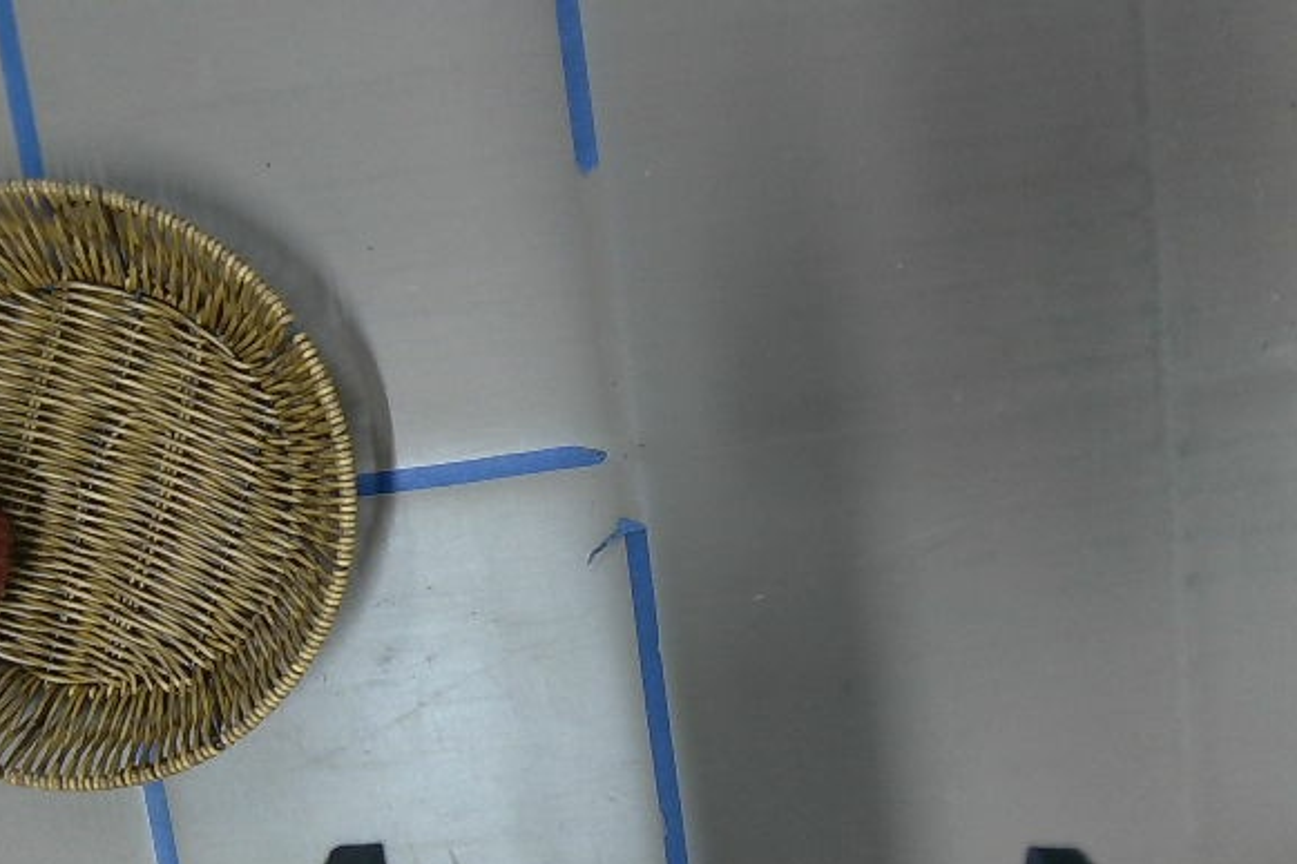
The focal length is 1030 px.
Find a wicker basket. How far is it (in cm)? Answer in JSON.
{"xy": [83, 356], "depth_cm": 45.0}
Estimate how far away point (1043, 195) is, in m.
0.441
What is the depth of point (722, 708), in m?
0.469
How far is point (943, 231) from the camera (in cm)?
44.3
